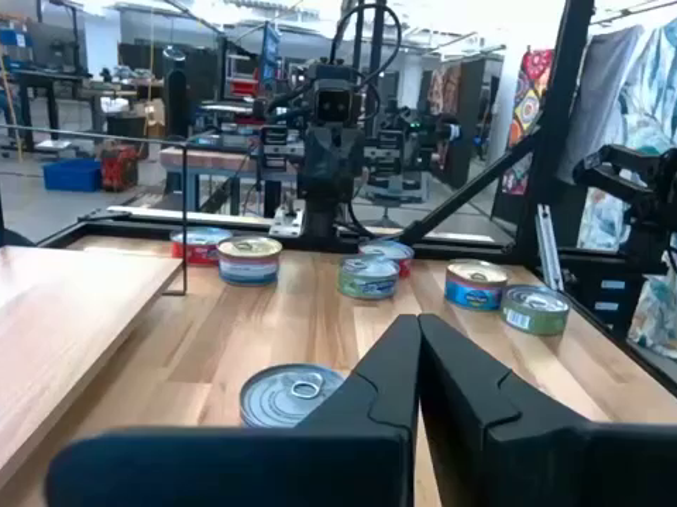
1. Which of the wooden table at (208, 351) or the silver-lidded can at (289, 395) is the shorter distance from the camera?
the silver-lidded can
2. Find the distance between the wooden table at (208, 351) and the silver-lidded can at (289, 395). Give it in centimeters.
13 centimeters
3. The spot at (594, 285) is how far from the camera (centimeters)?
80 centimeters
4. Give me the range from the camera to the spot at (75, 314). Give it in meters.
0.41 meters
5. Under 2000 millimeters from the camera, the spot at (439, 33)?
no
